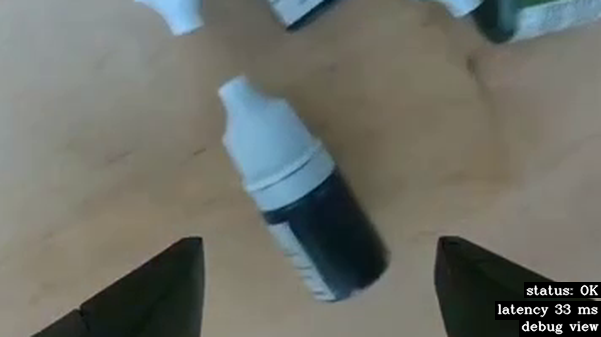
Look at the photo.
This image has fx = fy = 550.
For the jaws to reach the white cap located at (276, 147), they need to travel 1.1 centimeters to the left, 2.4 centimeters up and 0.4 centimeters forward.
